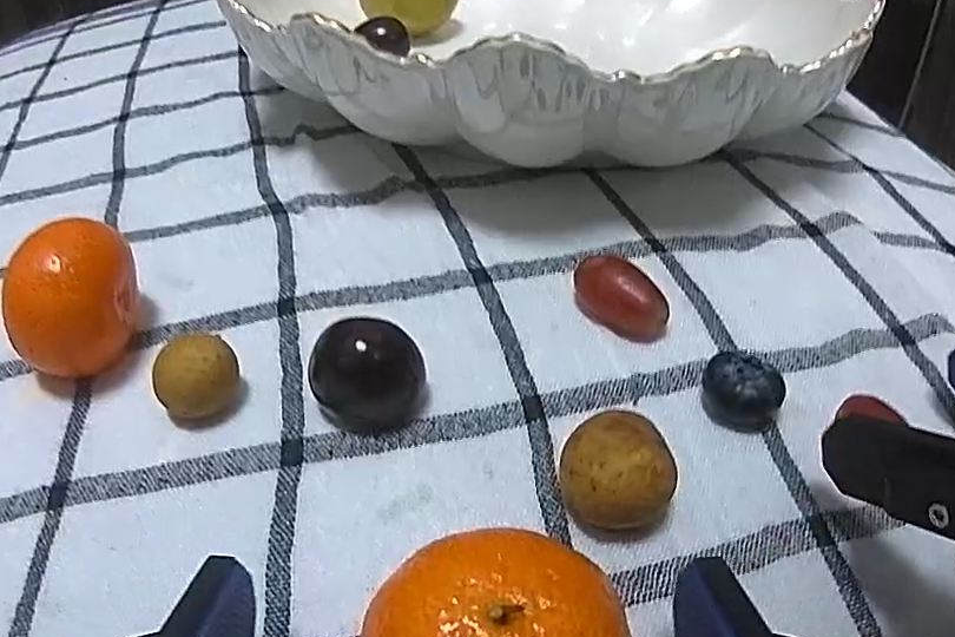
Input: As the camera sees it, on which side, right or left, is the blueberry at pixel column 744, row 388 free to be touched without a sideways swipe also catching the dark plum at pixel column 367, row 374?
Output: Right.
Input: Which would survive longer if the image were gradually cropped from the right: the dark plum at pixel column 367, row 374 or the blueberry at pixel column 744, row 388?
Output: The dark plum.
